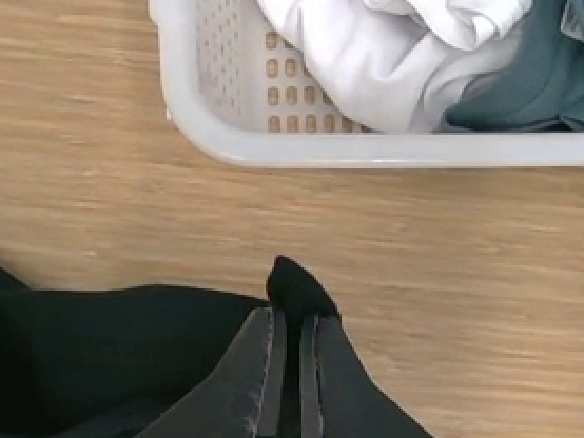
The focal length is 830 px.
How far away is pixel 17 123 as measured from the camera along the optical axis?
0.426 metres

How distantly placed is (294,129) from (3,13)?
166mm

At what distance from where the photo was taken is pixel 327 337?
0.127 metres

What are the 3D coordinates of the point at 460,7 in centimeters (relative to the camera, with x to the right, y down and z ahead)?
(7.5, -9.5, 36.9)

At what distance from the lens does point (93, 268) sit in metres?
0.410

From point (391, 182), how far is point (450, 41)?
8.6 centimetres

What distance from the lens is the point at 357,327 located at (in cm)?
41.2

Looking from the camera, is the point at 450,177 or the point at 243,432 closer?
the point at 243,432

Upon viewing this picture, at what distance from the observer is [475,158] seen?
0.328 metres

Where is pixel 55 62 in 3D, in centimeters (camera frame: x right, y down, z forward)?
(-12.4, -8.2, 43.5)

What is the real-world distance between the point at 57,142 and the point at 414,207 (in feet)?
0.611

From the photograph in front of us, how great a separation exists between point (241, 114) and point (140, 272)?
0.307 feet

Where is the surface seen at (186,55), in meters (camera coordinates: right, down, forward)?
(-0.042, -0.065, 0.331)

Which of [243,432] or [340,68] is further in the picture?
[340,68]

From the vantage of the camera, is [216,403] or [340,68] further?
[340,68]

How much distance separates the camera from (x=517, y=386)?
0.411 meters

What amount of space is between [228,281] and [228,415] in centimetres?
32.0

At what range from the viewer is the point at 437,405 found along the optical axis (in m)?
0.406

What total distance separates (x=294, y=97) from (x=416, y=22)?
74 millimetres

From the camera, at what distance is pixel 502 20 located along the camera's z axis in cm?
36.1

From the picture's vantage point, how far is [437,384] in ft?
1.340
